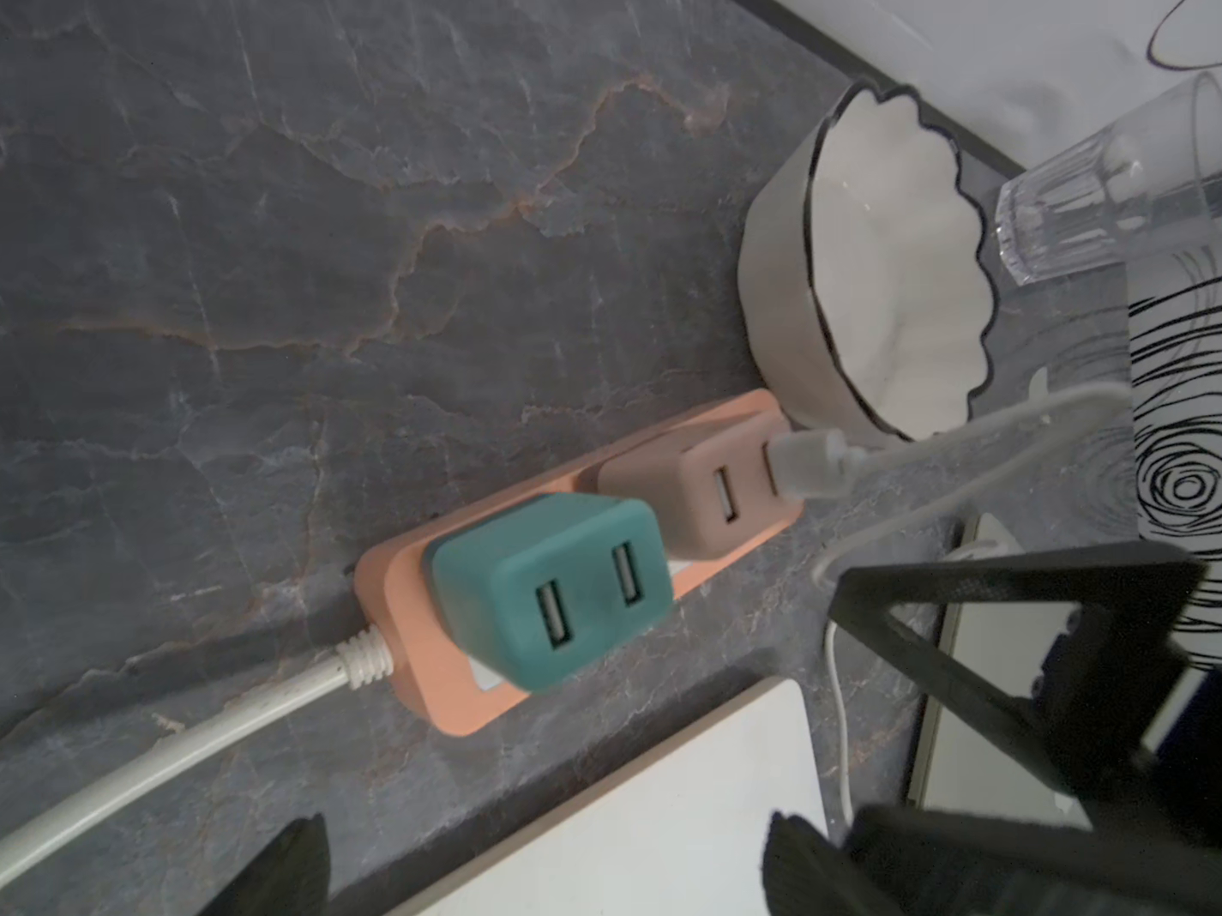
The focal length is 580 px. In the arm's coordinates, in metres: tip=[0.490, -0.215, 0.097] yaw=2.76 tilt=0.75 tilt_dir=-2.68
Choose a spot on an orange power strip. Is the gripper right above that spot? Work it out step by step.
Orange power strip: at (430, 702)
Going straight down, the gripper lands at: (389, 719)
Error right in the picture ≈ 0.001 m
Error up in the picture ≈ 0.010 m
Picture right, in the arm's axes = (cos(yaw), sin(yaw)) = (cos(2.76), sin(2.76)) = (-0.928, 0.372)
Picture up, in the arm's axes = (-sin(yaw), cos(yaw)) = (-0.372, -0.928)
Move = error right * picture right + error up * picture up = 0.001 * (-0.928, 0.372) + 0.010 * (-0.372, -0.928) = (-0.005, -0.009) m
Target = tip + move = (0.490, -0.215) + (-0.005, -0.009) = (0.485, -0.224) m
Length of the move = sqrt((-0.005)^2 + (-0.009)^2) = 0.010 m
Lined up (within 0.02 m)? 0.010 < 0.02, so yes
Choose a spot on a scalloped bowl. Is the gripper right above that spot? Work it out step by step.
Scalloped bowl: at (876, 264)
Going straight down, the gripper lands at: (389, 719)
Error right in the picture ≈ 0.237 m
Error up in the picture ≈ 0.179 m
Picture right, in the arm's axes = (cos(yaw), sin(yaw)) = (cos(2.76), sin(2.76)) = (-0.928, 0.372)
Picture up, in the arm's axes = (-sin(yaw), cos(yaw)) = (-0.372, -0.928)
Move = error right * picture right + error up * picture up = 0.237 * (-0.928, 0.372) + 0.179 * (-0.372, -0.928) = (-0.287, -0.078) m
Target = tip + move = (0.490, -0.215) + (-0.287, -0.078) = (0.203, -0.293) m
Length of the move = sqrt((-0.287)^2 + (-0.078)^2) = 0.297 m
Lined up (within 0.02 m)? 0.297 >= 0.02, so no
